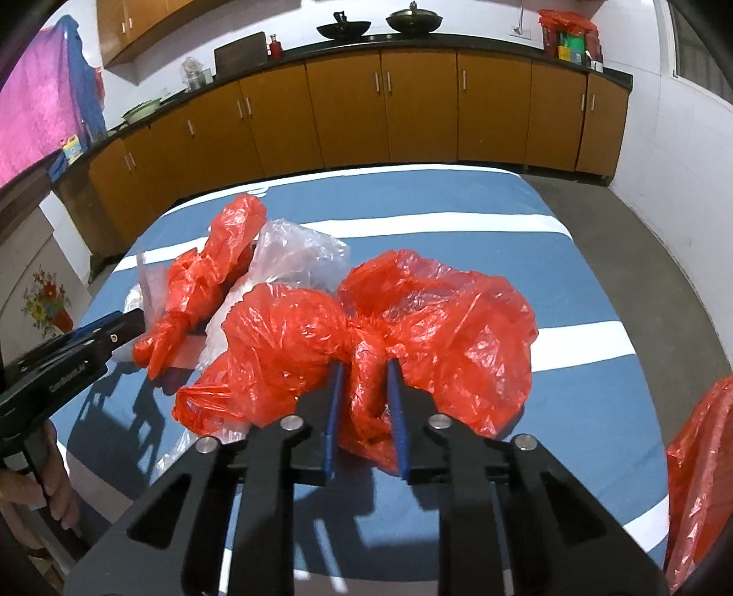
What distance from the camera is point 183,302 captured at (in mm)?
157

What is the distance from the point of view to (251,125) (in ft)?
4.166

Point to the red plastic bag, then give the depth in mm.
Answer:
(440, 339), 116 mm

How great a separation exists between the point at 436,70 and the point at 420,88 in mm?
133

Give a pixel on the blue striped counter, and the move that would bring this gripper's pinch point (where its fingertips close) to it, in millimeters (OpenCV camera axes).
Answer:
[572,390], offset (113, 15, -9)

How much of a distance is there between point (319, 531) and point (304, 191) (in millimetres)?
321

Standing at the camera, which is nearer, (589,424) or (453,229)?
(589,424)

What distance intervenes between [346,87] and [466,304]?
1.460 m

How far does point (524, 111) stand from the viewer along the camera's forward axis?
3.548 feet

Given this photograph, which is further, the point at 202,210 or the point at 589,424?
the point at 202,210

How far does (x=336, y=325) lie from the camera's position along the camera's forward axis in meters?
0.113

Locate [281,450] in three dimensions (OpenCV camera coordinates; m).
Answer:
(-0.022, 0.039, 0.062)

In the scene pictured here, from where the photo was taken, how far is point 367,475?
0.111m

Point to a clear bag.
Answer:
(298, 252)

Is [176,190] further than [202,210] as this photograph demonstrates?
Yes

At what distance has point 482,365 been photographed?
0.111 meters

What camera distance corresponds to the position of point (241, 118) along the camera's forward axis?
122.8cm

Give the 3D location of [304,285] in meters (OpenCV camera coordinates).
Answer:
(-0.035, -0.007, 0.156)

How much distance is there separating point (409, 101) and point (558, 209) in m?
0.913

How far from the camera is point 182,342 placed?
0.529 ft
